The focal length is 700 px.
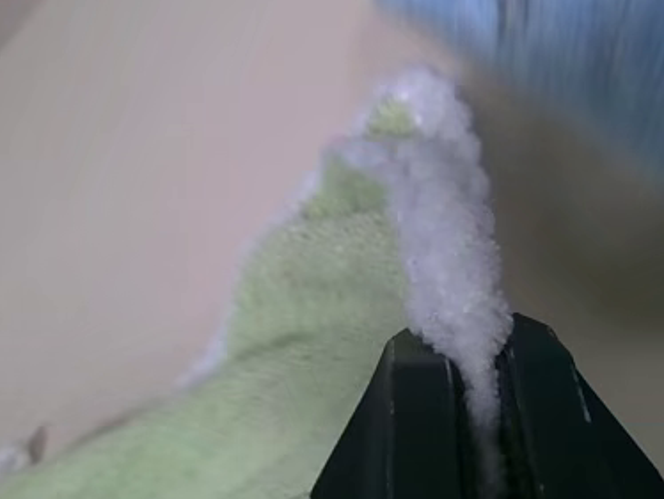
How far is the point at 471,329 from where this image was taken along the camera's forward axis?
0.251ft

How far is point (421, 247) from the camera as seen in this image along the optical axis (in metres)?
0.087

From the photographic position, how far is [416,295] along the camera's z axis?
83 millimetres

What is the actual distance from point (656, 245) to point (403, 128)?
0.048 m

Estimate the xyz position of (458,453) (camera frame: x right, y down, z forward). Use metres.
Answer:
(0.012, 0.019, 0.065)

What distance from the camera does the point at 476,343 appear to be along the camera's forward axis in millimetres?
76

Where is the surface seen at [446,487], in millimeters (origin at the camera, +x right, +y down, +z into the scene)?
(10, 21, 60)

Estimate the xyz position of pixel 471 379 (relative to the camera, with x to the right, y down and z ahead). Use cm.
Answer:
(1.5, 1.4, 7.4)

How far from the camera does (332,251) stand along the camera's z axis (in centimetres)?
12.6

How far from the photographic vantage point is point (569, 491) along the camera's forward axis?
60 mm

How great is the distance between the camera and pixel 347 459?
6.7 cm

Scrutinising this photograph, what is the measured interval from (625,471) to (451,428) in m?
0.017

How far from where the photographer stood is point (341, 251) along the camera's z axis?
125mm

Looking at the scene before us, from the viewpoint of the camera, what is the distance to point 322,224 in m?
0.128
